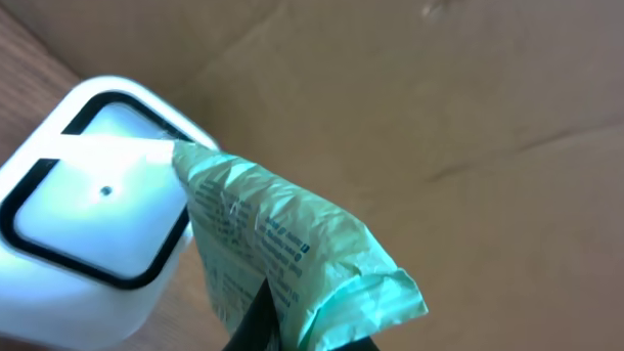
lens-to-pale green packet @ (288, 258) distance - 0.082 metres
viewer distance to the cardboard wall @ (474, 113) - 0.182 metres
camera-to-white box @ (85, 216) distance - 0.147 metres
depth to the spot at pixel (440, 18) - 0.156 metres
